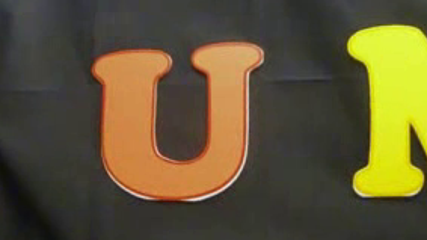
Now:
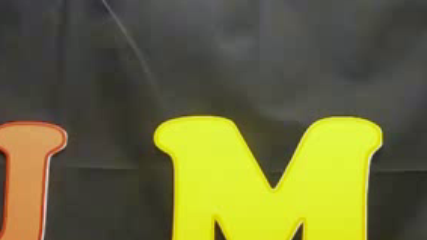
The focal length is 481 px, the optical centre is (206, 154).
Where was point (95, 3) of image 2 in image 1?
out of view
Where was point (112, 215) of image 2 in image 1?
[315, 125]
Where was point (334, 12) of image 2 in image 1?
out of view
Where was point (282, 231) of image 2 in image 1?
out of view
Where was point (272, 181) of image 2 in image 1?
out of view
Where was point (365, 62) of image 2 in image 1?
out of view
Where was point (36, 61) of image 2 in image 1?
out of view
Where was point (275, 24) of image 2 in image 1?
out of view
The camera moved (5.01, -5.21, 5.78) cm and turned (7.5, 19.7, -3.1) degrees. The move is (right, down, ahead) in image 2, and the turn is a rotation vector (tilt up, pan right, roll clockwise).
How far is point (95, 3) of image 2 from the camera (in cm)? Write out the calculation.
Same point in image 1: out of view, so can't triangulate
Depth ≈ 72.1 cm
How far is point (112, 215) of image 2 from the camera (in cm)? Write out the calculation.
Same point in image 1: (315, 125)
Lens distortion: too large to triangulate
Depth ≈ 70.0 cm
